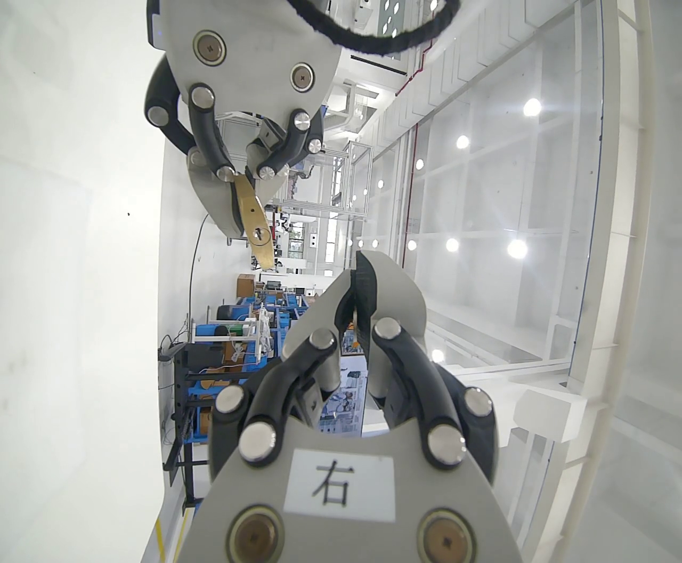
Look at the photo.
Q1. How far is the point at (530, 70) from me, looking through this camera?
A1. About 308 centimetres.

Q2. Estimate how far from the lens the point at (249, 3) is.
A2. About 9 centimetres.

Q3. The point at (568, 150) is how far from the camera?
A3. About 269 centimetres.

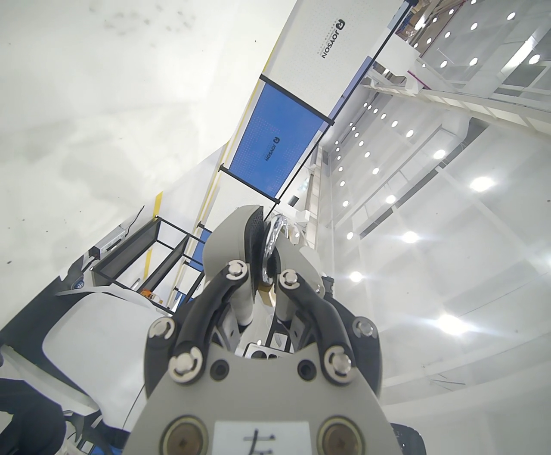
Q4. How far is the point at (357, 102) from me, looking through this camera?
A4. About 1003 centimetres.

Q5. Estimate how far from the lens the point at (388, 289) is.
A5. About 769 centimetres.

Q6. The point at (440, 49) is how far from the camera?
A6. About 693 centimetres.

